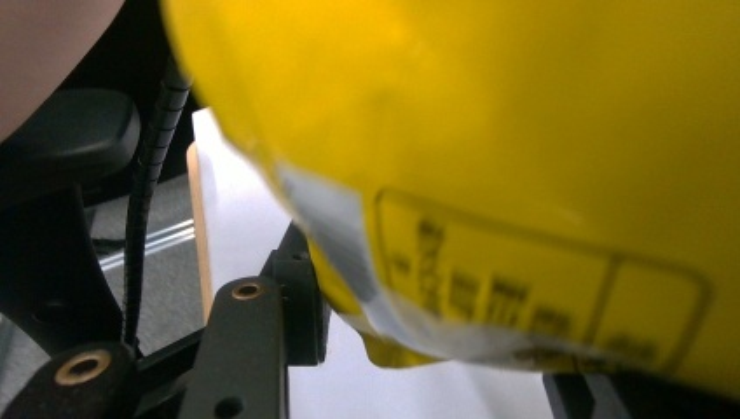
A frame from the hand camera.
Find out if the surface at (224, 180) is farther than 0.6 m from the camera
no
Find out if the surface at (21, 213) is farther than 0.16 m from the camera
yes
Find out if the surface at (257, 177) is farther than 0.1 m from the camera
yes
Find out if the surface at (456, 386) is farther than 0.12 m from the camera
yes
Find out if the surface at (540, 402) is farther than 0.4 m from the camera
no
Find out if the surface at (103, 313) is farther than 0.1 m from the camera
yes
